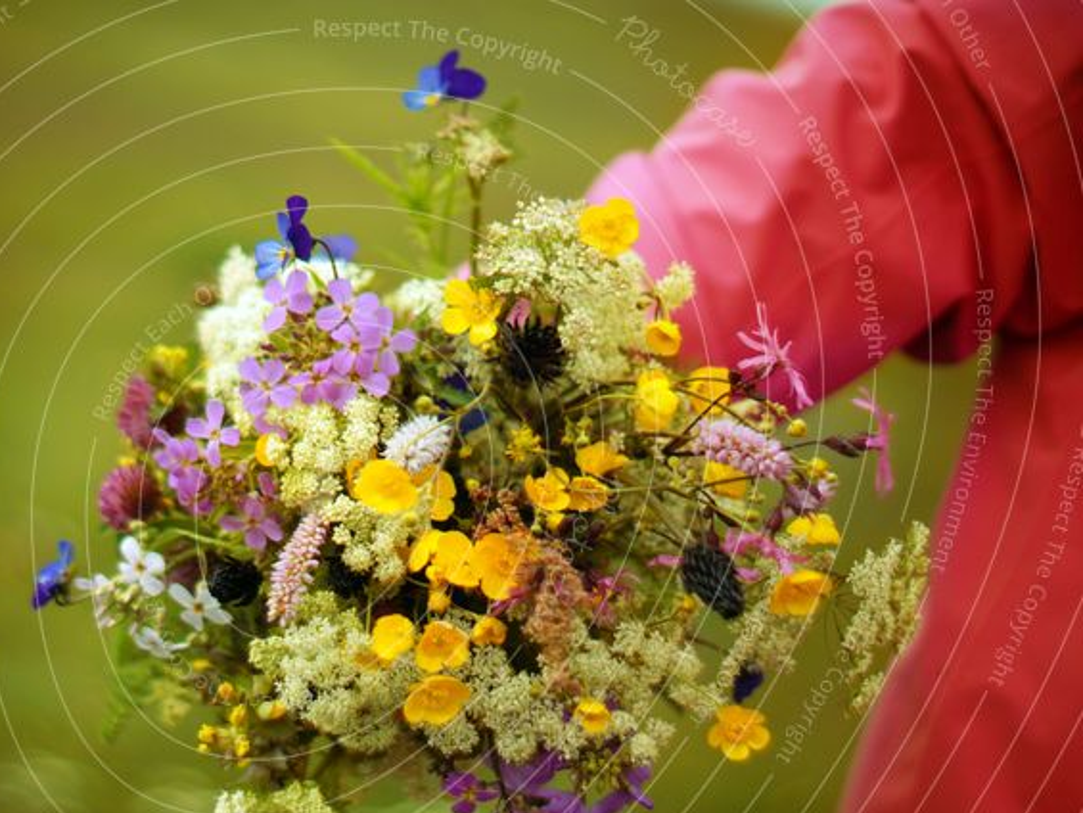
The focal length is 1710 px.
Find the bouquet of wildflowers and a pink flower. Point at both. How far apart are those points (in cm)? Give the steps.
Bouquet of wildflowers: at (464, 530), depth ≈ 53.1 cm
Pink flower: at (296, 568), depth ≈ 51.6 cm
Difference in the image plane ≈ 5.3 cm
Depth difference = 53.1 − 51.6 = 1.5 cm
Straight-line distance = √(difference in the image plane² + depth difference²) = √(5.3² + 1.5²) = 5.5 cm
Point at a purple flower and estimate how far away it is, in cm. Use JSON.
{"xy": [773, 361], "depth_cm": 53.9}
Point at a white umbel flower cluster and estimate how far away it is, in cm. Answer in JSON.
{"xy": [577, 286], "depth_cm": 51.9}
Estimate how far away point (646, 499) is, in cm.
54.3
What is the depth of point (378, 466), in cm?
51.0
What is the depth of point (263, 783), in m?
0.56
